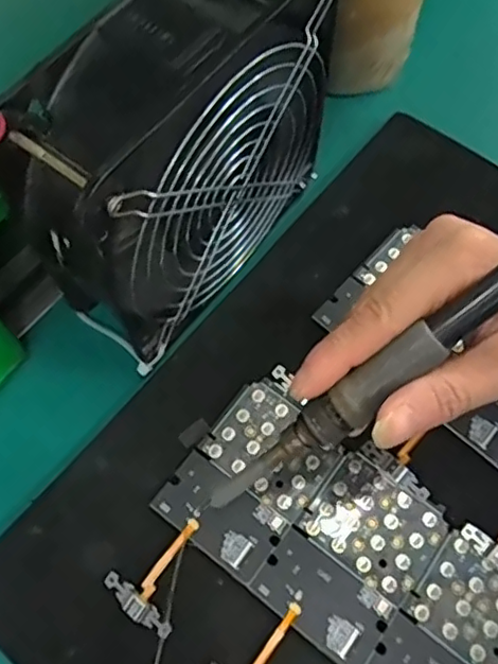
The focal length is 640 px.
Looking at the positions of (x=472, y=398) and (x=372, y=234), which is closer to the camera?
(x=472, y=398)

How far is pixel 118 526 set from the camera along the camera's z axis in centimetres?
29.4

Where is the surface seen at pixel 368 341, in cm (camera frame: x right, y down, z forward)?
(4.3, 0.3, 22.9)

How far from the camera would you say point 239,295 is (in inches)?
13.36

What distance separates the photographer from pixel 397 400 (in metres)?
0.223

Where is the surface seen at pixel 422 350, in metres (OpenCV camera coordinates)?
(0.062, 0.007, 0.225)

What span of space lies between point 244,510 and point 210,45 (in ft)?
0.636

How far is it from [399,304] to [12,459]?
0.215 m

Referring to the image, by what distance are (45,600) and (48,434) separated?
0.266 feet

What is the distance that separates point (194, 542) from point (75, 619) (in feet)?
0.195

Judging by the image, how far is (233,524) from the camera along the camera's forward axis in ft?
0.940

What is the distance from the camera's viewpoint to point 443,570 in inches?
10.93

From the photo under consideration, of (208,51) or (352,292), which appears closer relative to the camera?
(208,51)

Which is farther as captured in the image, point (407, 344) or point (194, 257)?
point (194, 257)

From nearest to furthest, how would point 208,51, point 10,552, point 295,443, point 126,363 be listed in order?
point 208,51
point 295,443
point 10,552
point 126,363

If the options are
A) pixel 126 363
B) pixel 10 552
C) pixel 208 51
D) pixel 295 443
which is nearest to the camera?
pixel 208 51

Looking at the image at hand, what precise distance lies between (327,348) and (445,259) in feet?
0.173

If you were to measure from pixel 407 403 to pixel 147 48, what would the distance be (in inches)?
6.03

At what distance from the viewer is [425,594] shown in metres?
0.274

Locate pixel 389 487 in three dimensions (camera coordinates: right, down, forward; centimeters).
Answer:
(6.4, 7.0, 29.0)

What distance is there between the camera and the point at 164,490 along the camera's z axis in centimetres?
29.3

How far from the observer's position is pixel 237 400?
1.015ft

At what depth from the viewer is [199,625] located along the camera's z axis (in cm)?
27.4
